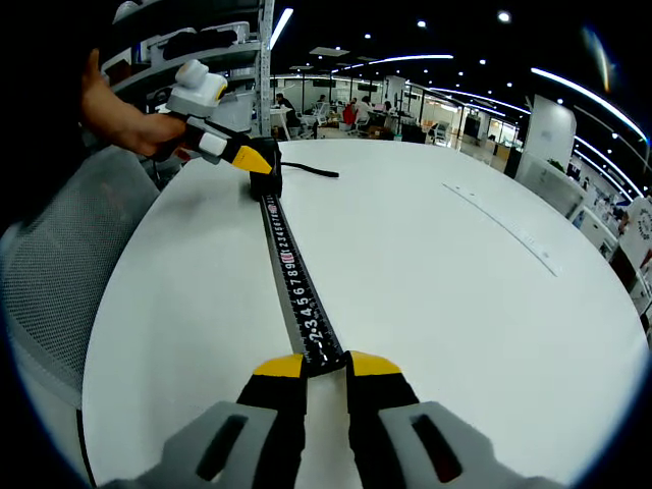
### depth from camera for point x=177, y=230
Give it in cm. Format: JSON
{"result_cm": 23.5}

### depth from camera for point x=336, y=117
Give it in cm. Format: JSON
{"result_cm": 498.1}

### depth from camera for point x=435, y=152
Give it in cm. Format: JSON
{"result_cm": 68.6}

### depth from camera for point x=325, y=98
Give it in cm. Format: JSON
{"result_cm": 506.6}

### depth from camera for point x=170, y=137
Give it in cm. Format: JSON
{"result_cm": 18.4}

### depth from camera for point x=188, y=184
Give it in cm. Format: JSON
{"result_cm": 36.2}

